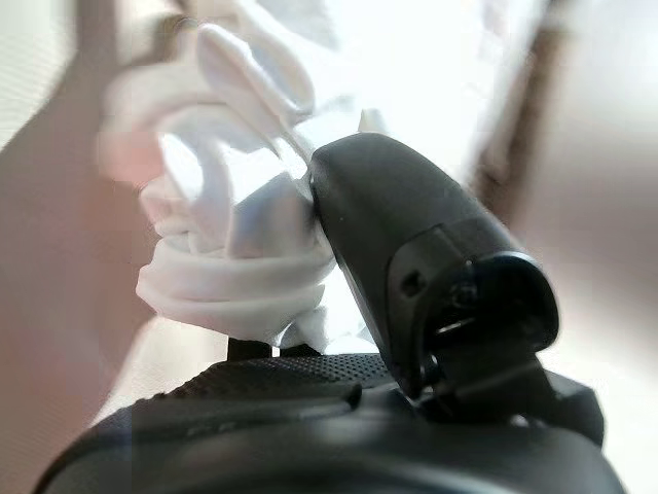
From the lens, the spot at pixel (500, 402) is about 1.9 inches away.
